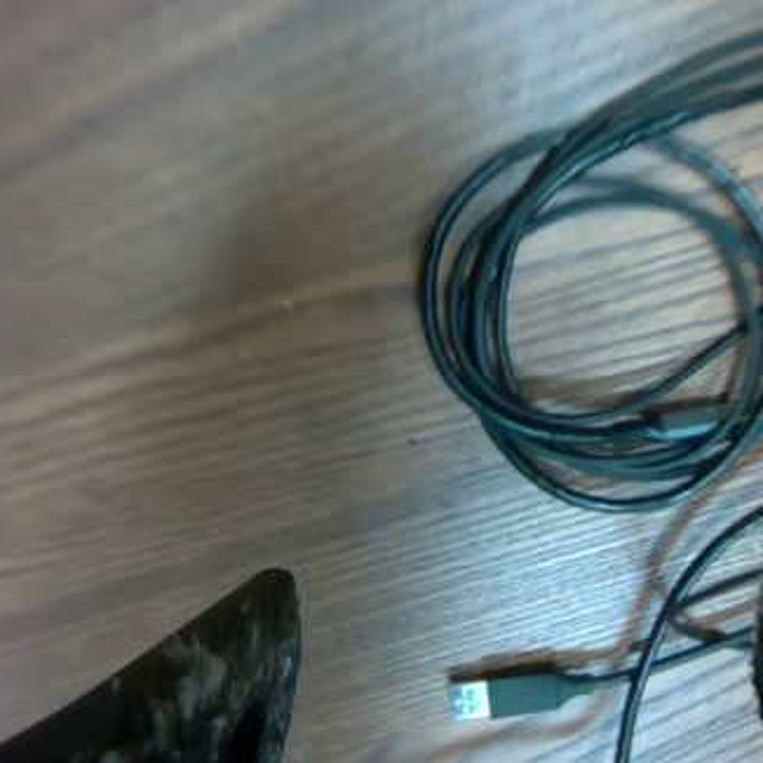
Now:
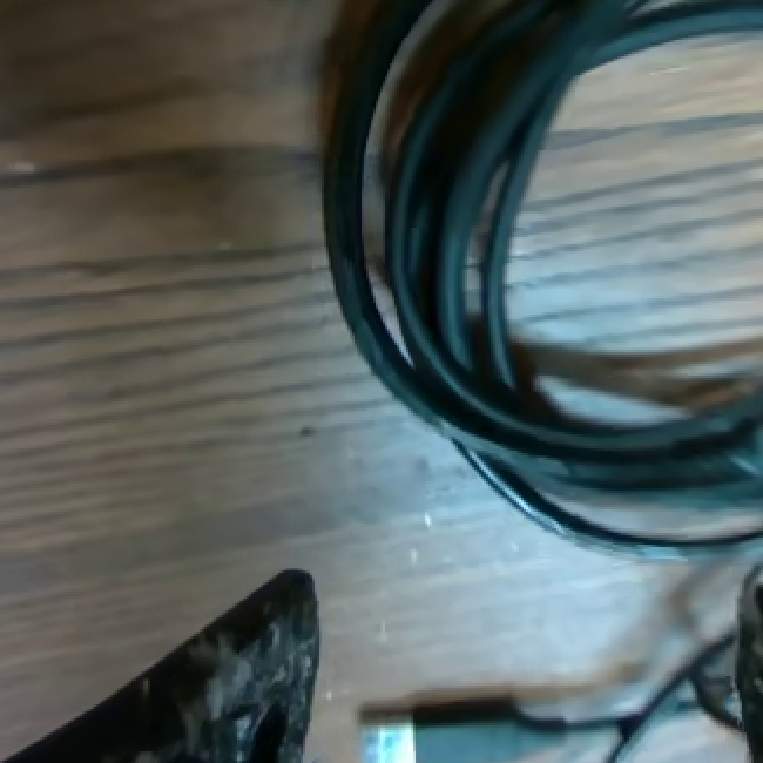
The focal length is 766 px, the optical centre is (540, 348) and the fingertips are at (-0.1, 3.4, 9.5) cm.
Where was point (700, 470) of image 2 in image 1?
[633, 442]
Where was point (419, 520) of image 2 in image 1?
[476, 503]
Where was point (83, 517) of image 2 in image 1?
[289, 510]
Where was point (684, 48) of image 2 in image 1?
[575, 220]
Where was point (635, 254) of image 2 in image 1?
[573, 322]
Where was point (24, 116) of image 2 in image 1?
[290, 278]
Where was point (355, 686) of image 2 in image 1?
[445, 650]
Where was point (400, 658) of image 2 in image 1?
[472, 623]
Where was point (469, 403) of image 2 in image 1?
[497, 401]
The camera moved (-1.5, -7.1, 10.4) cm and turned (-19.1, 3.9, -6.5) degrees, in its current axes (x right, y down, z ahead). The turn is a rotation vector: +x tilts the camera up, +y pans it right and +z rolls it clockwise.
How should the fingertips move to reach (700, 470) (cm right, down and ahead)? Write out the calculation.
Match in image 1: (633, 442)
Lens distortion: small
Without the rotation = (633, 442) rotated by (19.1, -3.9, 6.5) degrees = (584, 192)
Parallax in y = 192 − 470 = -278 px
Pixels from centre = 192 − 348 = -156 px
Depth = (focal length × move down − pixels from centre × move ahead) ÷ parallax = (766 × (-7.1) − (-156) × 10.4) ÷ (-278) = (-5438.6 − (-1622.4)) ÷ (-278) = -3816.2 ÷ (-278) = 13.7 cm
Right of the camera = (x − centre x) × depth ÷ focal length = (700 − 540) × 13.7 ÷ 766 = 2.9 cm
Down from the camera = (y − centre y) × depth ÷ focal length = (470 − 348) × 13.7 ÷ 766 = 2.2 cm
From the fingertips = (right, down, depth) − fingertips = (2.9, 2.2, 13.7) − (-0.1, 3.4, 9.5) = (3.0, -1.2, 4.2) cm
Between the fingers? no
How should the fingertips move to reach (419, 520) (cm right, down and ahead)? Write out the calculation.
Match in image 1: (476, 503)
Lens distortion: small
Without the rotation = (476, 503) rotated by (19.1, -3.9, 6.5) degrees = (421, 234)
Parallax in y = 234 − 520 = -286 px
Pixels from centre = 234 − 348 = -114 px
Depth = (focal length × move down − pixels from centre × move ahead) ÷ parallax = (766 × (-7.1) − (-114) × 10.4) ÷ (-286) = (-5438.6 − (-1185.6)) ÷ (-286) = -4253 ÷ (-286) = 14.9 cm
Right of the camera = (x − centre x) × depth ÷ focal length = (419 − 540) × 14.9 ÷ 766 = -2.4 cm
Down from the camera = (y − centre y) × depth ÷ focal length = (520 − 348) × 14.9 ÷ 766 = 3.3 cm
From the fingertips = (right, down, depth) − fingertips = (-2.4, 3.3, 14.9) − (-0.1, 3.4, 9.5) = (-2.3, -0.1, 5.4) cm
Between the fingers? no
